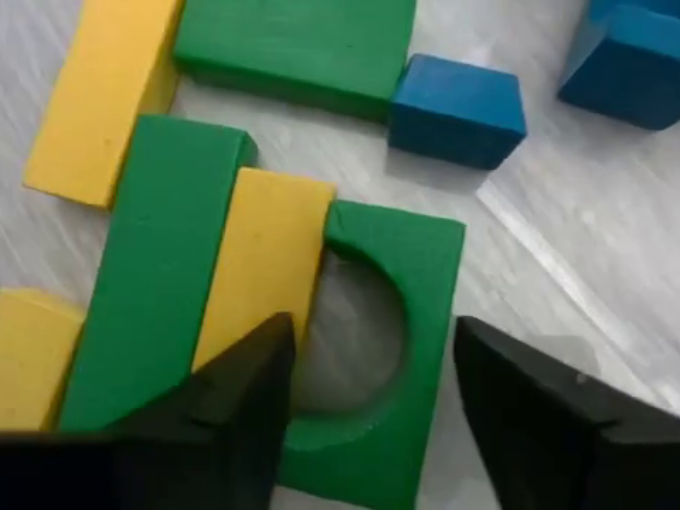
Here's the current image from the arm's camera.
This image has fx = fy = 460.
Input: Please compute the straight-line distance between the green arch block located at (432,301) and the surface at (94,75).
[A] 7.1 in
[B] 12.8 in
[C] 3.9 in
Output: C
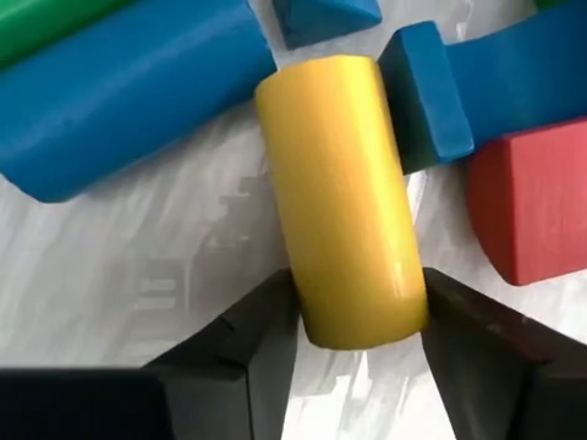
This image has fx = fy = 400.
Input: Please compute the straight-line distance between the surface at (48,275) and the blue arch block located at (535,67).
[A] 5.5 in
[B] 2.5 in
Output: A
